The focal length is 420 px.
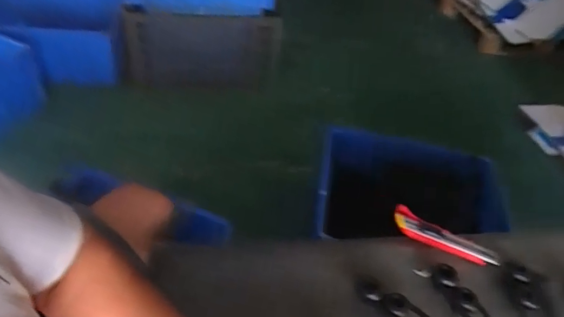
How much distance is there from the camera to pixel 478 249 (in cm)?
59.3

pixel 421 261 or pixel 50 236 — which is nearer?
pixel 50 236

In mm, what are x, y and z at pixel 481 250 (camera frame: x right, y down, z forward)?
(280, 129, 592)

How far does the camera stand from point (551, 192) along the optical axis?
1777mm

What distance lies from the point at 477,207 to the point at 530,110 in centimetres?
81.5

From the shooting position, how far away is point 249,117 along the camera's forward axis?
64.84 inches

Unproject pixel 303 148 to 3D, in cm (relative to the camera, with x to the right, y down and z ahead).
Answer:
(8.7, -4.0, 166.6)

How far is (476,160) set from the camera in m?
1.452

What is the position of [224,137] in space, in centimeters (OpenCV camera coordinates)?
(-23.0, -8.6, 169.7)

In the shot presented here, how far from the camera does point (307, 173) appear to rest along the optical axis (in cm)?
171.6

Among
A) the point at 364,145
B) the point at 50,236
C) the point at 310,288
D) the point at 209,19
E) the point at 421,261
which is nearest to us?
the point at 50,236

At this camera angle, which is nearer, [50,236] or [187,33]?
[50,236]

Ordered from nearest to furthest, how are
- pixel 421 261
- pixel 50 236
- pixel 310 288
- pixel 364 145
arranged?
1. pixel 50 236
2. pixel 310 288
3. pixel 421 261
4. pixel 364 145

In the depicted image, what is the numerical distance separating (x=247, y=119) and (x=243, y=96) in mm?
98

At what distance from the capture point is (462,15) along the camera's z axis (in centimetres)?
228.3

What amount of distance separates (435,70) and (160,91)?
1.253 meters

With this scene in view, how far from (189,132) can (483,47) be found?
1.803 meters

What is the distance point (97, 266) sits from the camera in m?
0.394

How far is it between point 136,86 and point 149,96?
0.189 feet

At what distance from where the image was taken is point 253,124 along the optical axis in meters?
1.663

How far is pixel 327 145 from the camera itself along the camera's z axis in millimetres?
1607

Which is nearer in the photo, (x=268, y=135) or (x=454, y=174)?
(x=454, y=174)

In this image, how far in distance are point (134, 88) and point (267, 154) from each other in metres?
0.567
